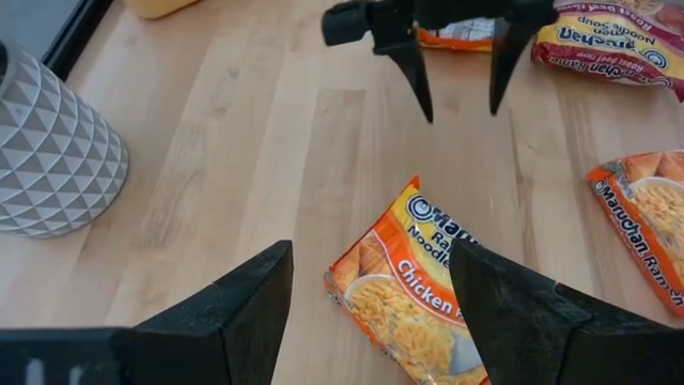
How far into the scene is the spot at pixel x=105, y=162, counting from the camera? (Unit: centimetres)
~29.9 centimetres

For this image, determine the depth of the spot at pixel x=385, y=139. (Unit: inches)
~12.8 inches

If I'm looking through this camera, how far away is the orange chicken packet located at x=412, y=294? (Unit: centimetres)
~23.2 centimetres

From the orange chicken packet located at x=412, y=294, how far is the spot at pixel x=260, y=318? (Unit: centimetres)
~17.5 centimetres

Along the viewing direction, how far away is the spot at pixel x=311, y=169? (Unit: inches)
~12.5 inches

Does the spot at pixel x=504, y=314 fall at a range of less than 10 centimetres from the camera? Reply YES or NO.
YES

